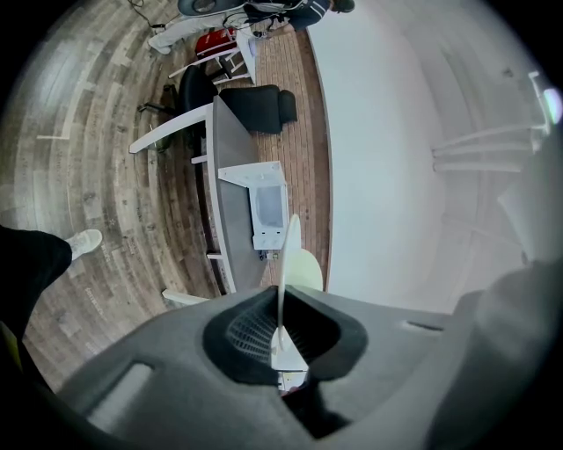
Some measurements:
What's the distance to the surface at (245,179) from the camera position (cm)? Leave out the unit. 59.0
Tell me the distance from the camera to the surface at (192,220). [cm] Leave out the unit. 123.7
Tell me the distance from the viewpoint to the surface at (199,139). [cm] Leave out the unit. 118.3
